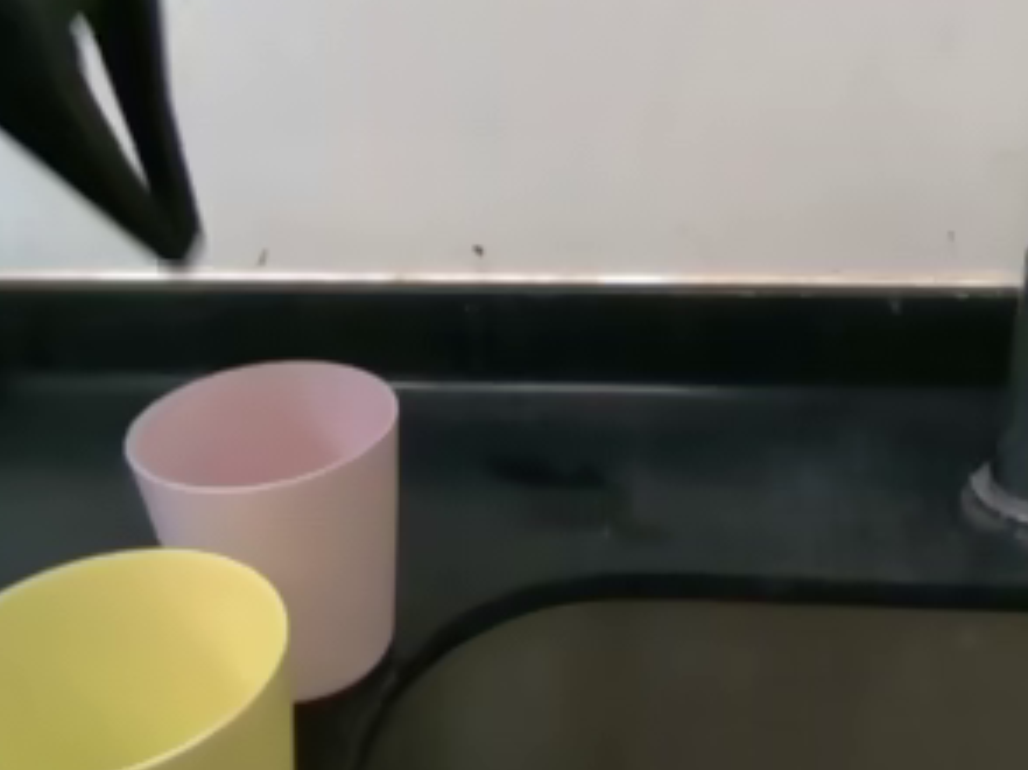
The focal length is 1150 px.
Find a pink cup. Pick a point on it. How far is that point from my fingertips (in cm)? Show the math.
Where the fingertips would meet: at (555, 738), depth: about 9.8 cm
Pink cup: at (274, 505), depth: about 30.5 cm
Forward = object depth - fingertip depth = 30.5 - 9.8 = 20.7 cm
Right of the fingertips: about -7.4 cm
Down from the fingertips: about 0.0 cm
Distance = sqrt(forward^2 + right^2 + down^2) = sqrt(20.7^2 + (-7.4)^2 + 0.0^2) = 22.0 cm
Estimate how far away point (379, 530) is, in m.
0.337
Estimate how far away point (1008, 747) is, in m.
0.379
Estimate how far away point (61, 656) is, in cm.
27.0
